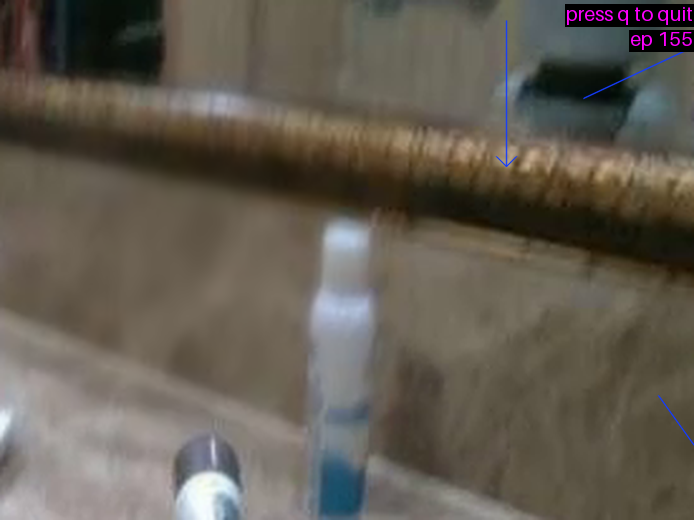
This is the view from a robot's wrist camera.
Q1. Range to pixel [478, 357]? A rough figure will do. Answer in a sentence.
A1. The photo places pixel [478, 357] at a depth of 538mm.

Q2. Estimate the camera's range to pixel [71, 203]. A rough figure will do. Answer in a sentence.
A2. From the lens, pixel [71, 203] is about 685mm away.

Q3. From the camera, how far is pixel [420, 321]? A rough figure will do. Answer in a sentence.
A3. The photo places pixel [420, 321] at a depth of 553mm.

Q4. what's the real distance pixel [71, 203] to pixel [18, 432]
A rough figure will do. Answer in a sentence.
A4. The segment joining pixel [71, 203] and pixel [18, 432] has a length of 172mm.

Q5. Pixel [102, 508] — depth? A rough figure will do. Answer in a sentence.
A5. The distance between the lens and pixel [102, 508] is 510mm.

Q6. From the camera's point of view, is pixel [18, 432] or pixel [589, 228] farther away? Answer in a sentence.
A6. Ranking pixel [589, 228] and pixel [18, 432] by depth, the farther comes out as pixel [18, 432].

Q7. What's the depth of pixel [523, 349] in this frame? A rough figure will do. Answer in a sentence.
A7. Seen from the camera, pixel [523, 349] lies at a depth of 524mm.

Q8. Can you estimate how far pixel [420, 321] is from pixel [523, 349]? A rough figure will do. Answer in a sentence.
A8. Going straight from pixel [523, 349] to pixel [420, 321] covers 65mm.

